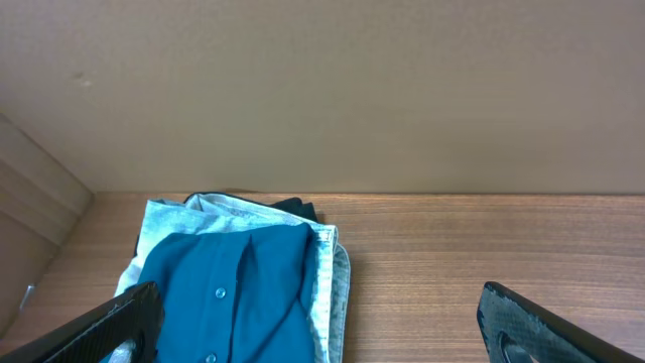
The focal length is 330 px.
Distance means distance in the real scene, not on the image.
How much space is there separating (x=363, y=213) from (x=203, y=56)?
311 millimetres

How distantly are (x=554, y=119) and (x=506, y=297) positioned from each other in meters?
0.383

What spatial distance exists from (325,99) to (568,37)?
0.243 meters

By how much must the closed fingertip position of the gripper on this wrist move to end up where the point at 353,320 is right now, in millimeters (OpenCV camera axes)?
(40, 142, 320)

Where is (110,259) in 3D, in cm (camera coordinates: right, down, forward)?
(-34.5, 12.5, 52.6)

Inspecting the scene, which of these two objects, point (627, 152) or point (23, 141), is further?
point (23, 141)

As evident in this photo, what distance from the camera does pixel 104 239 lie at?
0.553 meters

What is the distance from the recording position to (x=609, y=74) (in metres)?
0.323

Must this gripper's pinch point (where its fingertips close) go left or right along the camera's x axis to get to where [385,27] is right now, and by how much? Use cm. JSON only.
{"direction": "right", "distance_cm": 6.0}

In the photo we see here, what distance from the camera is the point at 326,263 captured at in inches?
14.51

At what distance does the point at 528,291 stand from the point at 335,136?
316mm

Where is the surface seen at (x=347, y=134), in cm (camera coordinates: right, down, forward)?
(3.2, -6.3, 43.0)

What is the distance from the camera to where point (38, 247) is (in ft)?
1.727

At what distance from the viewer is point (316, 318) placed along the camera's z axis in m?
0.343

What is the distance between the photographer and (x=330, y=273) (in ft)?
1.189

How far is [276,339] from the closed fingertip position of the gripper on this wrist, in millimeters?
262

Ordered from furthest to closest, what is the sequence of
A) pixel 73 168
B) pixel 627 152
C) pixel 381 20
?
pixel 73 168, pixel 627 152, pixel 381 20

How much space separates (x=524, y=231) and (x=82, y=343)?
0.517 metres

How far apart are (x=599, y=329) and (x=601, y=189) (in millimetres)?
204

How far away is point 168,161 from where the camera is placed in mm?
518

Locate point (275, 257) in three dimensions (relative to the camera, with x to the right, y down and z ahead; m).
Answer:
(-0.051, 0.082, 0.355)

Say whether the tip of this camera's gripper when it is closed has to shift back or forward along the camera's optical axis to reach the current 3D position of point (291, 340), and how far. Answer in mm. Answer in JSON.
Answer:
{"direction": "forward", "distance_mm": 227}

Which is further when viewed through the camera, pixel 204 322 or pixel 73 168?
pixel 73 168

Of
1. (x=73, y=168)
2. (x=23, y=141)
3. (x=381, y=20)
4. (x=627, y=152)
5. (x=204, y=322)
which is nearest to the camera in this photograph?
(x=381, y=20)

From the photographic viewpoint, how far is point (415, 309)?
0.415 metres

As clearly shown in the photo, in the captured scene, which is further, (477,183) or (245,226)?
(477,183)

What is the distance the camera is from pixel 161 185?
576 millimetres
